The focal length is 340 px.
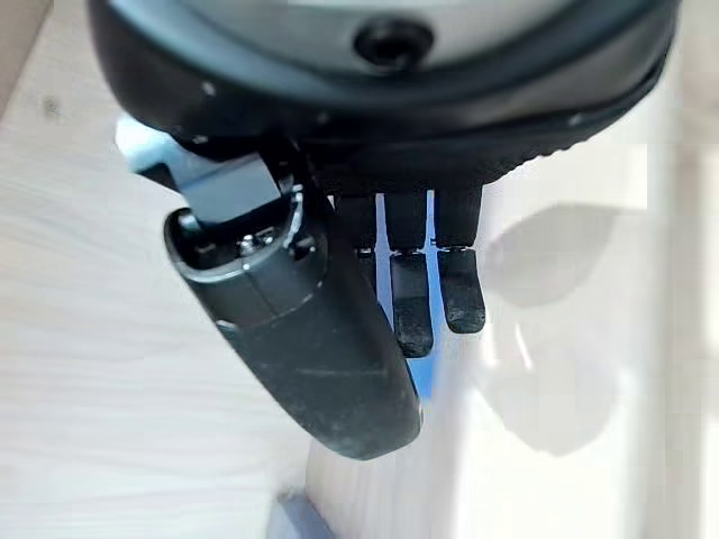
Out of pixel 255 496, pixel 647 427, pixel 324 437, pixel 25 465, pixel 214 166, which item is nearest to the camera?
pixel 214 166

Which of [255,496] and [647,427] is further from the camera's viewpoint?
[255,496]

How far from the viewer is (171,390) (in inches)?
12.18

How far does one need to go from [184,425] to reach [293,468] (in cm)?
12.3

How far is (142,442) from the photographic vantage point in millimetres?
296

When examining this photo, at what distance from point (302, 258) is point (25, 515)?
383 mm

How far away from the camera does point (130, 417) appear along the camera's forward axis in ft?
0.96

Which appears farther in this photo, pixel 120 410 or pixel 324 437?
pixel 120 410

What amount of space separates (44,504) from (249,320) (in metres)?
0.36

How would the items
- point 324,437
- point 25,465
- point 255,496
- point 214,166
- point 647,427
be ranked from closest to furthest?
point 214,166, point 324,437, point 647,427, point 25,465, point 255,496

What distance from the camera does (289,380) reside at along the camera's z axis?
0.06 m

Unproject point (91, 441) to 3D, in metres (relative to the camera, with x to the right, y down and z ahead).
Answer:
(-0.220, 0.133, 0.280)

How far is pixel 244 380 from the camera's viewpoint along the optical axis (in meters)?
0.34

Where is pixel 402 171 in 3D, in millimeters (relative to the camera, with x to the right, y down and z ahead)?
(9, -22, 66)

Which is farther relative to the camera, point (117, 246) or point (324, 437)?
point (117, 246)

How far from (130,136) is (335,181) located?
3.5 centimetres

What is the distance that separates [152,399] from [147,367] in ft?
0.09

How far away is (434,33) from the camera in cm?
3.9

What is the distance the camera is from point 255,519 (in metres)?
0.34

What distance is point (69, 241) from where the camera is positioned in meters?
0.29

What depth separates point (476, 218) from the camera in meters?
0.13

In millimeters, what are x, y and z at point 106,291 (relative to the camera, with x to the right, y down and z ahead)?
(-219, 9, 296)
